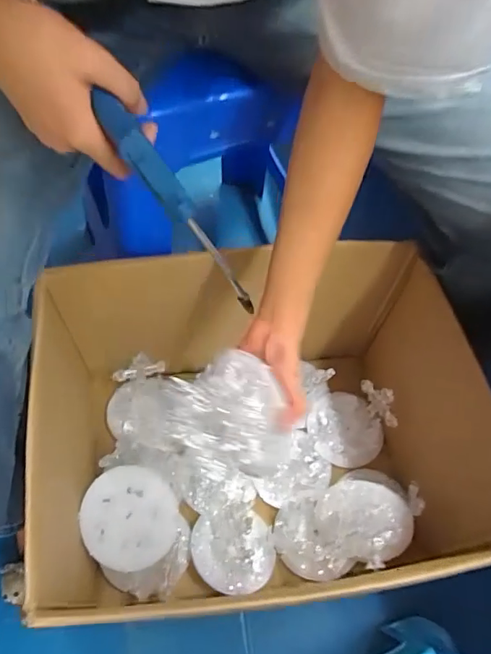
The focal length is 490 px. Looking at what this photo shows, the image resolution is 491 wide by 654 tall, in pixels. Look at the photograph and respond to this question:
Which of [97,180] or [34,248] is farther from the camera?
[97,180]

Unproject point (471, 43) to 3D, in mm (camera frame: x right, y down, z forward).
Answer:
(135, -168, 312)

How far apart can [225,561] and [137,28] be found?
25.48 inches

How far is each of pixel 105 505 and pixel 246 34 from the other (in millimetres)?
567

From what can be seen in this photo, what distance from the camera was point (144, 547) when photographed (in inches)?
23.57

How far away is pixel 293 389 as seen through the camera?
0.451 meters

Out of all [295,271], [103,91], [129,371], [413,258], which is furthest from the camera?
[129,371]

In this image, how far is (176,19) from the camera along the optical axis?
0.480m

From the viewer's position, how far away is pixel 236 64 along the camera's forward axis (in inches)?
20.62

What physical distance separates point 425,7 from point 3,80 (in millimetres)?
251

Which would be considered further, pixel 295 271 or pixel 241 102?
pixel 241 102

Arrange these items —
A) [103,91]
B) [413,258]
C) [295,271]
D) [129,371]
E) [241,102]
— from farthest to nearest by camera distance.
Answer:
[129,371], [413,258], [241,102], [295,271], [103,91]

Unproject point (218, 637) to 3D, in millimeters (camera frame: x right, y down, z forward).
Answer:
(-40, 448, 655)

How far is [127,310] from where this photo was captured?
68.1cm

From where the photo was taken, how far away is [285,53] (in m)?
0.514

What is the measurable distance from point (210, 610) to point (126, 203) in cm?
46.9

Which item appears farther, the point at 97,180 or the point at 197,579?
the point at 197,579

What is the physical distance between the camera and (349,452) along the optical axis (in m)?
0.794

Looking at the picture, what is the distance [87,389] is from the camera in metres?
0.767

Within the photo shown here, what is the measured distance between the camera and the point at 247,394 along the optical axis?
1.552 feet

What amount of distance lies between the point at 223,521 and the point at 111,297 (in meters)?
0.363

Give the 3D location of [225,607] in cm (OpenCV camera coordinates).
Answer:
(-2.0, 27.0, 44.0)

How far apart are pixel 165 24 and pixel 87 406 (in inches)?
20.51
